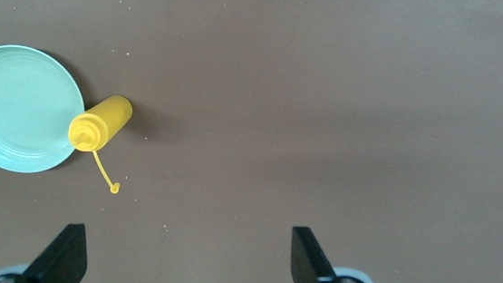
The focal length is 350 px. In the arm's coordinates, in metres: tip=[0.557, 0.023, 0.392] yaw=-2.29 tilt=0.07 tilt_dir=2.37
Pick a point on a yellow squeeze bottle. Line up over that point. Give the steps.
Yellow squeeze bottle: at (97, 125)
Where the gripper would land: (206, 99)
Error right in the picture ≈ -0.127 m
Error up in the picture ≈ -0.006 m
Picture right, in the arm's axes = (cos(yaw), sin(yaw)) = (cos(-2.29), sin(-2.29)) = (-0.659, -0.752)
Picture up, in the arm's axes = (-sin(yaw), cos(yaw)) = (0.752, -0.659)
Move = error right × picture right + error up × picture up = -0.127 × (-0.659, -0.752) + (-0.006) × (0.752, -0.659) = (0.079, 0.099) m
Goal = tip + move = (0.557, 0.023) + (0.079, 0.099) = (0.636, 0.122) m
Distance to move = √(0.079² + 0.099²) = 0.127 m
Already lined up (within 0.02 m)? 0.127 ≥ 0.02, so no
